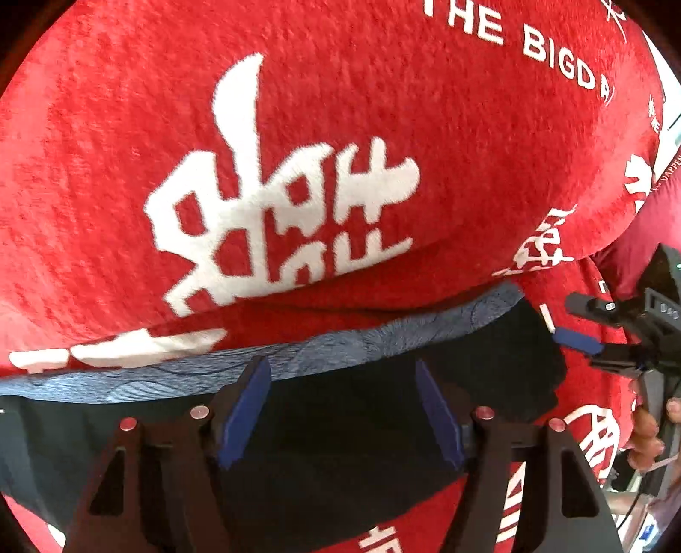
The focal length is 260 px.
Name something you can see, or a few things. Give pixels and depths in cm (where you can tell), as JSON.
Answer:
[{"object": "dark navy pants", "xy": [349, 427], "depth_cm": 19.2}, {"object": "blue patterned waistband", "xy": [340, 347], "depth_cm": 23.2}, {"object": "red pillow", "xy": [298, 149]}]

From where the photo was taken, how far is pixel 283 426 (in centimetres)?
18.4

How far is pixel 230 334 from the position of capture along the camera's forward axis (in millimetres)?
224

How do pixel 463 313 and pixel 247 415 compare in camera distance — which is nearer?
pixel 247 415

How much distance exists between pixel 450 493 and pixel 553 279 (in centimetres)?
35.6

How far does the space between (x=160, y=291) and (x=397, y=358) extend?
0.212 m

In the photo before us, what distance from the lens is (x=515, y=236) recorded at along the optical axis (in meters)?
0.253

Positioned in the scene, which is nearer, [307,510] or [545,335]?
[307,510]

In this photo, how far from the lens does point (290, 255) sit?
0.193m

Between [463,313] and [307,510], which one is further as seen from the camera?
[463,313]

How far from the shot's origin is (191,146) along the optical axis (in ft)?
0.389

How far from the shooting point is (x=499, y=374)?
0.242 m

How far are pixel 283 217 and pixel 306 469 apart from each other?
18.9 cm

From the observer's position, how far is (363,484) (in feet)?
0.528

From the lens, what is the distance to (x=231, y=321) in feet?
0.736

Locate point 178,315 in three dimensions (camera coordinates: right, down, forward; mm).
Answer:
(-133, 30, 186)

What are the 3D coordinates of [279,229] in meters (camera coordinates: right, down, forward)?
(-0.041, -0.033, 0.175)

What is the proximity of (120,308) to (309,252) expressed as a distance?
0.538 feet
